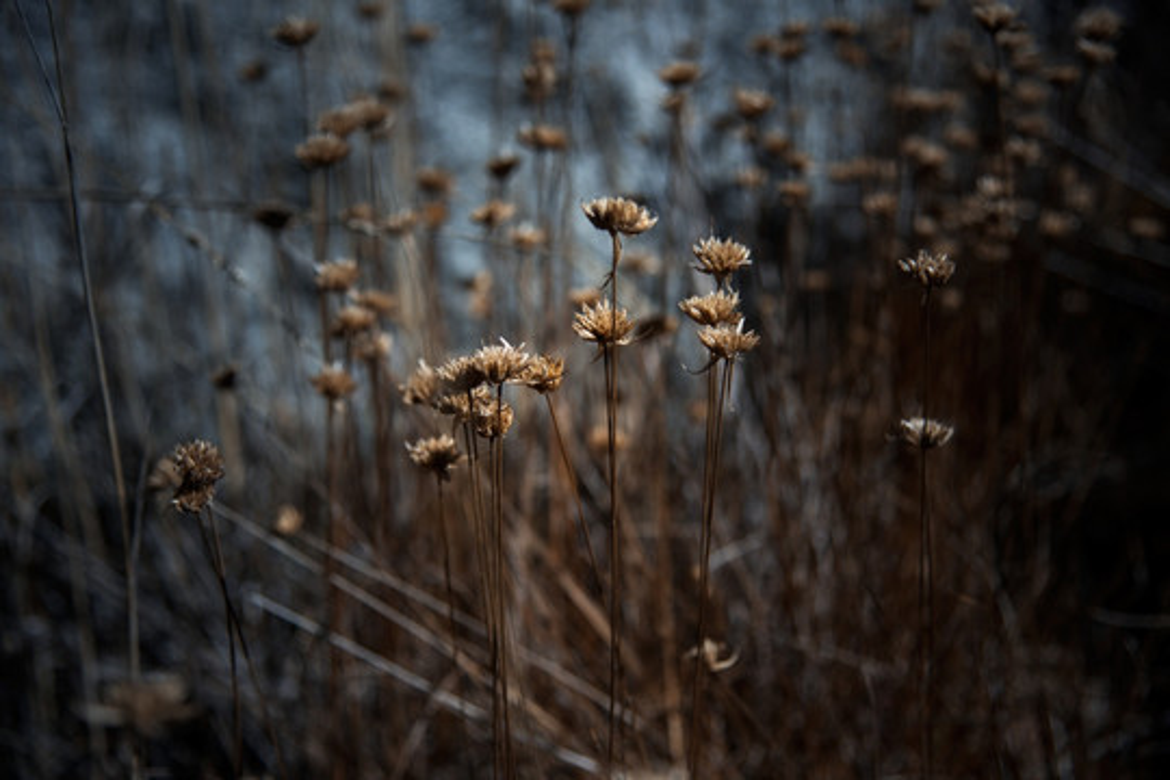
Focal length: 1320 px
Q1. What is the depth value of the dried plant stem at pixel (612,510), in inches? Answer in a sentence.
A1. The z-distance from the camera to the dried plant stem at pixel (612,510) is 11.9 inches.

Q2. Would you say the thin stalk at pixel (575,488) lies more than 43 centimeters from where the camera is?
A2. no

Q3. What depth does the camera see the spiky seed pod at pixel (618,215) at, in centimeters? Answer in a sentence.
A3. The z-distance from the camera to the spiky seed pod at pixel (618,215) is 35.7 centimeters.

